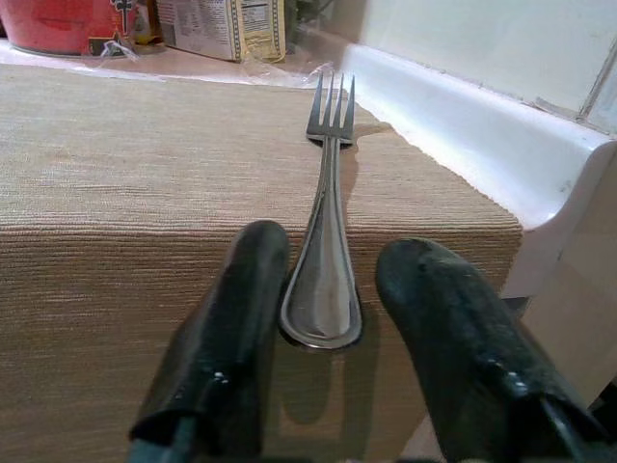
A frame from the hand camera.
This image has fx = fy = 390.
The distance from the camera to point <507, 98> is 19 cm.
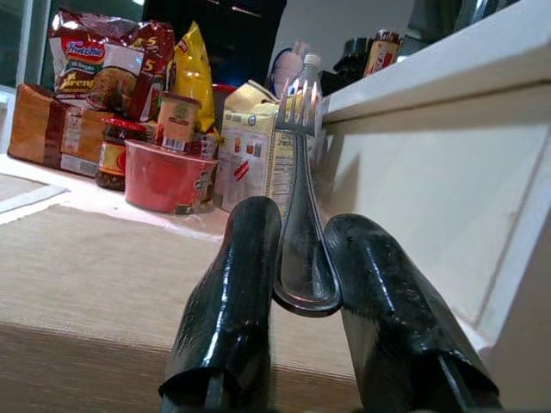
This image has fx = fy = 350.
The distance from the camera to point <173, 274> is 28 cm.
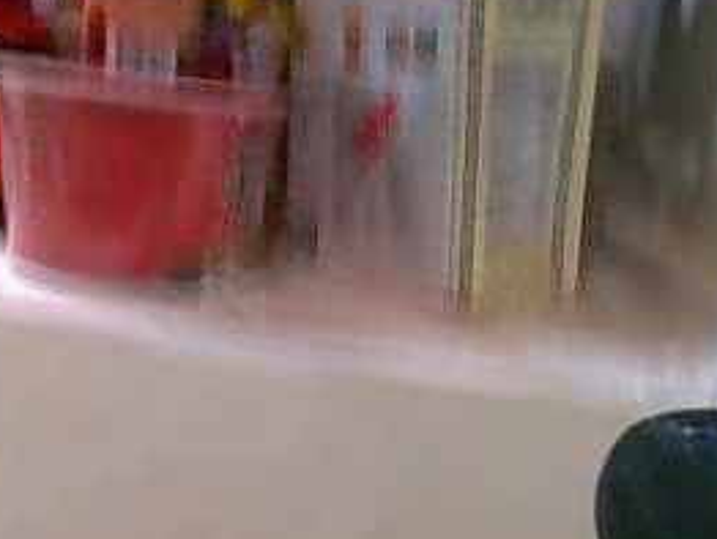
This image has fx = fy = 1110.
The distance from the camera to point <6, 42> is 54 cm.
